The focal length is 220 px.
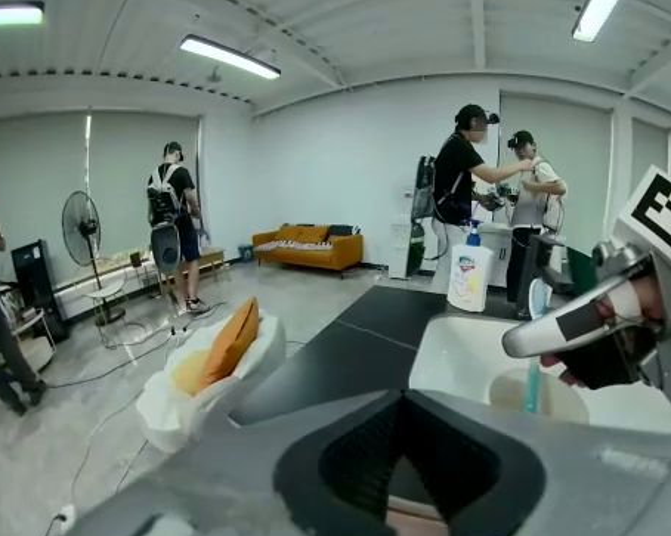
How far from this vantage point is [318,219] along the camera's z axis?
359.3cm

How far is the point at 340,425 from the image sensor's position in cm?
7.2

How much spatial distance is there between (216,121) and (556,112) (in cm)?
479.4

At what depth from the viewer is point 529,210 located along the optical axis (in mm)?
1236

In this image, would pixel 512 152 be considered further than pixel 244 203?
No

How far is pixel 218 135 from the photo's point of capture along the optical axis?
3.31m

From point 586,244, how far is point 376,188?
9.526 feet

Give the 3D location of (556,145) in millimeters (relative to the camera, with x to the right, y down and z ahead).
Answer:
(2478, -1533, 1612)

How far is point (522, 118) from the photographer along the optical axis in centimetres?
175.3

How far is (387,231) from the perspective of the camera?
3025 millimetres

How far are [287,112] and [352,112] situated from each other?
4.016ft

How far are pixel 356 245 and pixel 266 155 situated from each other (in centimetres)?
234.2

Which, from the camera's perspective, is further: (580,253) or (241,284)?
(241,284)

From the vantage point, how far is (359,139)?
9.340 feet

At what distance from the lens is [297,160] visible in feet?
11.39

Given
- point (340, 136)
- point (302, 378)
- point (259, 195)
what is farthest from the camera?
point (259, 195)

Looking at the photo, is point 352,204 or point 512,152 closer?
point 512,152

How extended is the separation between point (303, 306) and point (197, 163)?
2.94 m

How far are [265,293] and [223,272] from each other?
4.280 ft

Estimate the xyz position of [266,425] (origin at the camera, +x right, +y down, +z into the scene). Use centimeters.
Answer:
(-3.0, 6.1, 7.8)

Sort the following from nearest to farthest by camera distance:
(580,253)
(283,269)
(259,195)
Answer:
(580,253) → (283,269) → (259,195)

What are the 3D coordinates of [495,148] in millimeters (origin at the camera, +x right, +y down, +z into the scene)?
(1794, -1463, 1993)

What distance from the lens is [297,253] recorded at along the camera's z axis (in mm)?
3154
